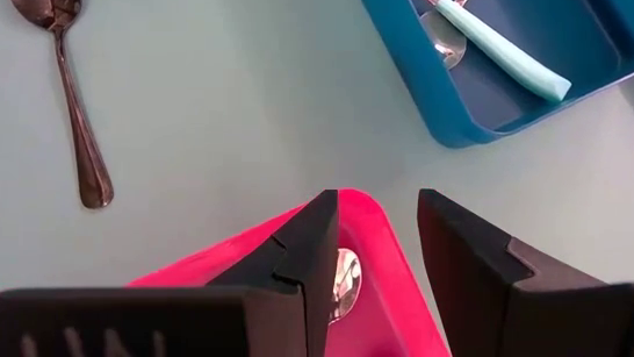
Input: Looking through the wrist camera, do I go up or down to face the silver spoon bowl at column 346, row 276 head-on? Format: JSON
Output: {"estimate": "down"}
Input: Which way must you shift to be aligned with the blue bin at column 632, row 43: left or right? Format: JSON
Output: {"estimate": "right"}
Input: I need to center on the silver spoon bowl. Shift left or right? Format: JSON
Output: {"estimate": "left"}
